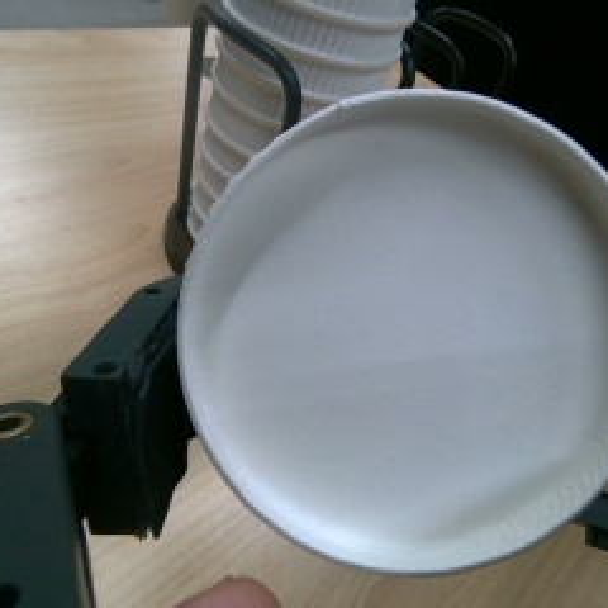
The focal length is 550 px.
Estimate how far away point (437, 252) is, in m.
0.08
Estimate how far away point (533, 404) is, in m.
0.08
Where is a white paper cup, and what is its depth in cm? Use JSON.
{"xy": [424, 315], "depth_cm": 8.2}
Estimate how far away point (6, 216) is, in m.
0.28
